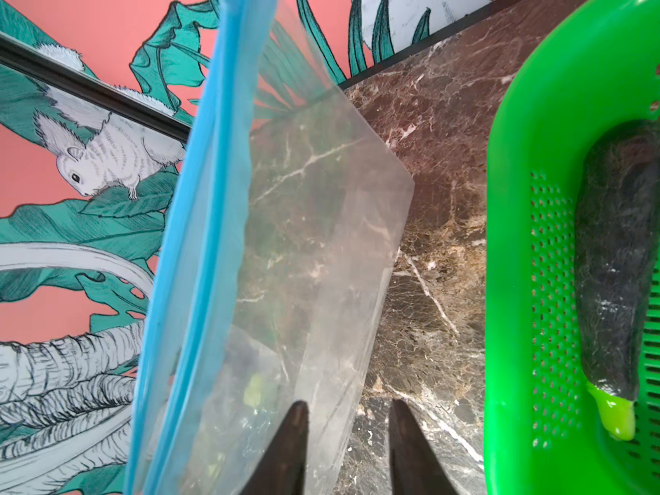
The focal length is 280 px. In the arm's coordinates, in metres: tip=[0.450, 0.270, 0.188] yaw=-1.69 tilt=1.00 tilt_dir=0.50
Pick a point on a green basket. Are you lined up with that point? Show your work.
Green basket: at (636, 59)
Going straight down, the gripper lands at: (493, 374)
Offset right in the picture ≈ 0.104 m
Offset up in the picture ≈ 0.147 m
Picture right, in the arm's axes = (cos(yaw), sin(yaw)) = (cos(-1.69), sin(-1.69)) = (-0.119, -0.993)
Picture up, in the arm's axes = (-sin(yaw), cos(yaw)) = (0.993, -0.119)
Move = offset right * picture right + offset up * picture up = 0.104 * (-0.119, -0.993) + 0.147 * (0.993, -0.119) = (0.134, -0.121) m
Target = tip + move = (0.450, 0.270) + (0.134, -0.121) = (0.584, 0.149) m
Distance to move = sqrt(0.134^2 + (-0.121)^2) = 0.181 m
Lined up (within 0.02 m)? 0.181 >= 0.02, so no
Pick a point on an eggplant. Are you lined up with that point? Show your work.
Eggplant: at (628, 186)
Going straight down, the gripper lands at: (493, 374)
Offset right in the picture ≈ 0.093 m
Offset up in the picture ≈ 0.099 m
Picture right, in the arm's axes = (cos(yaw), sin(yaw)) = (cos(-1.69), sin(-1.69)) = (-0.119, -0.993)
Picture up, in the arm's axes = (-sin(yaw), cos(yaw)) = (0.993, -0.119)
Move = offset right * picture right + offset up * picture up = 0.093 * (-0.119, -0.993) + 0.099 * (0.993, -0.119) = (0.087, -0.104) m
Target = tip + move = (0.450, 0.270) + (0.087, -0.104) = (0.537, 0.166) m
Distance to move = sqrt(0.087^2 + (-0.104)^2) = 0.136 m
Lined up (within 0.02 m)? 0.136 >= 0.02, so no
